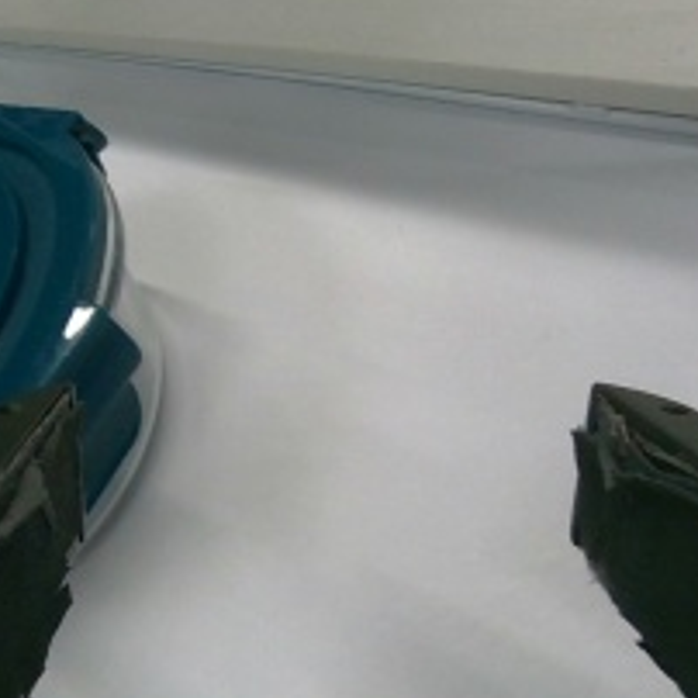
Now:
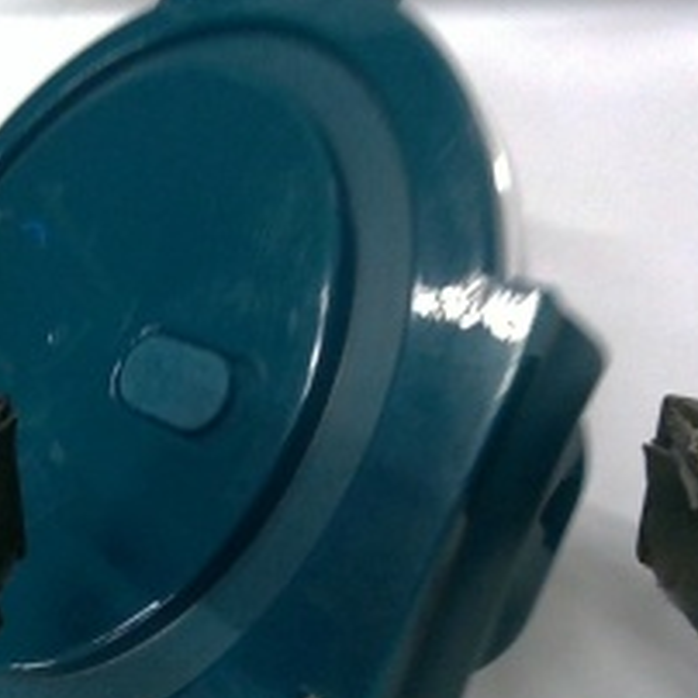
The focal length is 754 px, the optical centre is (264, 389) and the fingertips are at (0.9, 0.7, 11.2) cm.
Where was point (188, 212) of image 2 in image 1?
out of view
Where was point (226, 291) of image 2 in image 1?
out of view
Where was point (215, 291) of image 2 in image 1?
out of view
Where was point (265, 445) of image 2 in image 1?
out of view
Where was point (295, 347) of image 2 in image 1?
out of view
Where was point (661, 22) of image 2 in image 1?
[272, 191]
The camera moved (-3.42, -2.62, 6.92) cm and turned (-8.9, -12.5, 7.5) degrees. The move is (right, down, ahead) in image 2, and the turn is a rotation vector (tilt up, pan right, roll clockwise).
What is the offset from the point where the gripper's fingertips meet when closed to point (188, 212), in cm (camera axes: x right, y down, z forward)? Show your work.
In image 1: out of view, so can't triangulate
Depth by eye ≈ 12.1 cm
Right of the camera = (x - centre x) · depth / focal length = (188 - 264) · 12.1 / 754 = -1.2 cm
Down from the camera = (y - centre y) · depth / focal length = (212 - 389) · 12.1 / 754 = -2.8 cm
Offset = (right, down, depth) - fingertips = (-1.2, -2.8, 12.1) - (0.9, 0.7, 11.2) = (-2.1, -3.5, 0.9) cm
Between the fingers? no
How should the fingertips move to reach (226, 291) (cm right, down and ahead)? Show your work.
In image 1: out of view, so can't triangulate
Depth by eye ≈ 10.9 cm
Right of the camera = (x - centre x) · depth / focal length = (226 - 264) · 10.9 / 754 = -0.5 cm
Down from the camera = (y - centre y) · depth / focal length = (291 - 389) · 10.9 / 754 = -1.4 cm
Offset = (right, down, depth) - fingertips = (-0.5, -1.4, 10.9) - (0.9, 0.7, 11.2) = (-1.4, -2.1, -0.3) cm
Between the fingers? no
